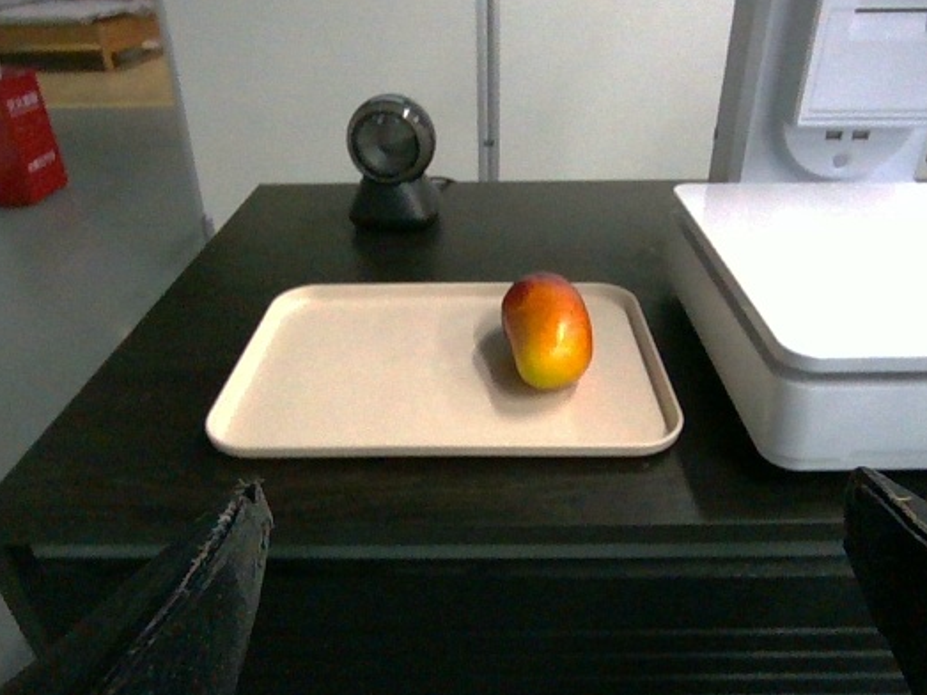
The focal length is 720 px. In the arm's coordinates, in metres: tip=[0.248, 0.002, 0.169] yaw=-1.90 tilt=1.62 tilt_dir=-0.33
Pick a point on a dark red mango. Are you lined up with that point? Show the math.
Dark red mango: at (548, 330)
Where the gripper would land, going straight down: below the image
Error right in the image: about 0.032 m
Error up in the image: about 0.337 m
Image right, in the arm's axes = (cos(yaw), sin(yaw)) = (cos(-1.90), sin(-1.90)) = (-0.323, -0.946)
Image up, in the arm's axes = (-sin(yaw), cos(yaw)) = (0.946, -0.323)
Move = error right * image right + error up * image up = 0.032 * (-0.323, -0.946) + 0.337 * (0.946, -0.323) = (0.308, -0.139) m
Goal = tip + move = (0.248, 0.002) + (0.308, -0.139) = (0.556, -0.137) m
Length of the move = sqrt(0.308^2 + (-0.139)^2) = 0.338 m
Lined up (within 0.02 m)? 0.338 >= 0.02, so no
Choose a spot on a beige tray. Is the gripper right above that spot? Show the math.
Beige tray: at (364, 389)
Where the gripper would land, going straight down: below the image
Error right in the image: about -0.095 m
Error up in the image: about 0.346 m
Image right, in the arm's axes = (cos(yaw), sin(yaw)) = (cos(-1.90), sin(-1.90)) = (-0.323, -0.946)
Image up, in the arm's axes = (-sin(yaw), cos(yaw)) = (0.946, -0.323)
Move = error right * image right + error up * image up = -0.095 * (-0.323, -0.946) + 0.346 * (0.946, -0.323) = (0.358, -0.022) m
Goal = tip + move = (0.248, 0.002) + (0.358, -0.022) = (0.606, -0.020) m
Length of the move = sqrt(0.358^2 + (-0.022)^2) = 0.359 m
Lined up (within 0.02 m)? 0.359 >= 0.02, so no
